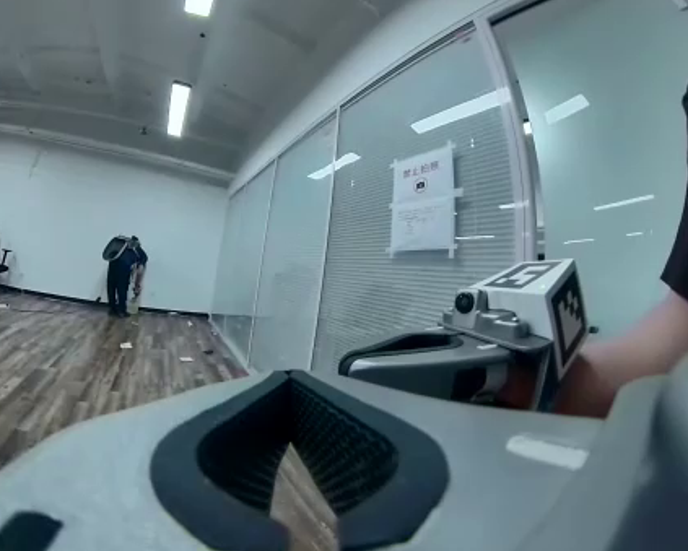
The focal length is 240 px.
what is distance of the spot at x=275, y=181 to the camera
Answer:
Around 2422 millimeters
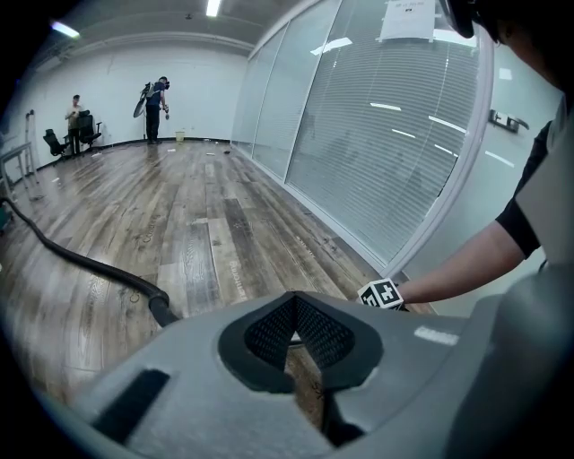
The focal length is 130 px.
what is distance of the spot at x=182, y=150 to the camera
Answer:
Around 1748 millimeters
